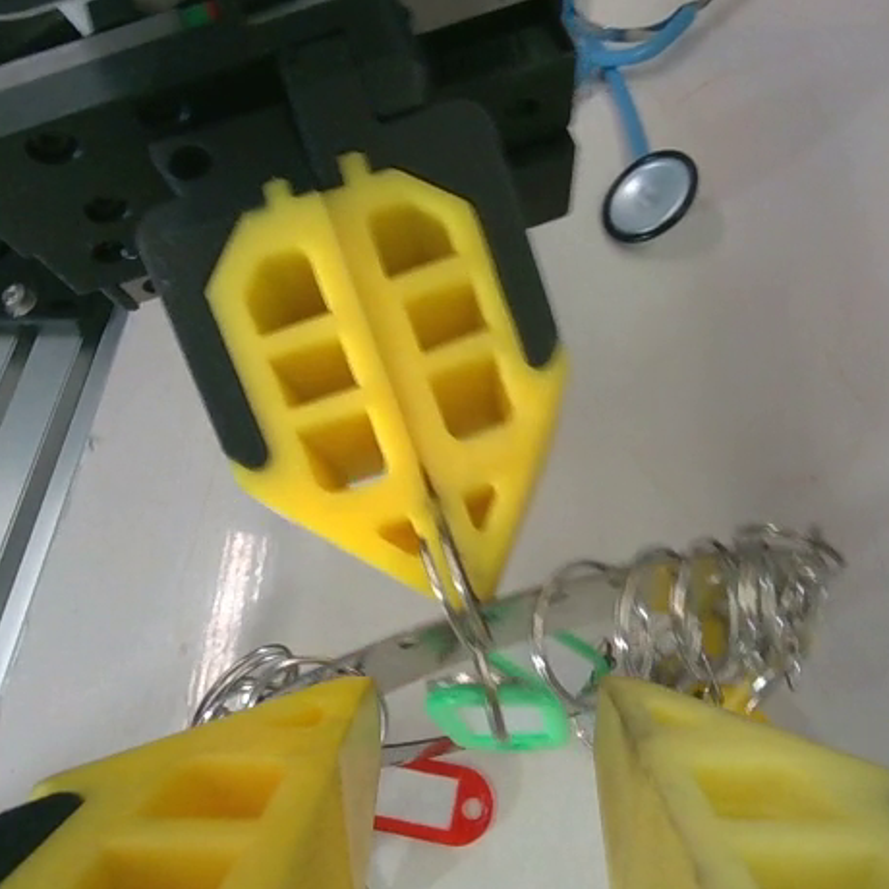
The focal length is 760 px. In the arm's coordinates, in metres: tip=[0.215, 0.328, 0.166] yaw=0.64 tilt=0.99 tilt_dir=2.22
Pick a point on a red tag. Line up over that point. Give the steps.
Red tag: at (435, 804)
Spot straight below the gripper: (497, 814)
Error right in the image ≈ -0.018 m
Error up in the image ≈ 0.002 m
Image right, in the arm's axes = (cos(yaw), sin(yaw)) = (cos(0.64), sin(0.64)) = (0.802, 0.597)
Image up, in the arm's axes = (-sin(yaw), cos(yaw)) = (-0.597, 0.802)
Move = error right × image right + error up × image up = -0.018 × (0.802, 0.597) + 0.002 × (-0.597, 0.802) = (-0.016, -0.009) m
Target = tip + move = (0.215, 0.328) + (-0.016, -0.009) = (0.199, 0.319) m
Distance to move = √((-0.016)² + (-0.009)²) = 0.018 m
Lined up already (within 0.02 m)? 0.018 < 0.02, so yes
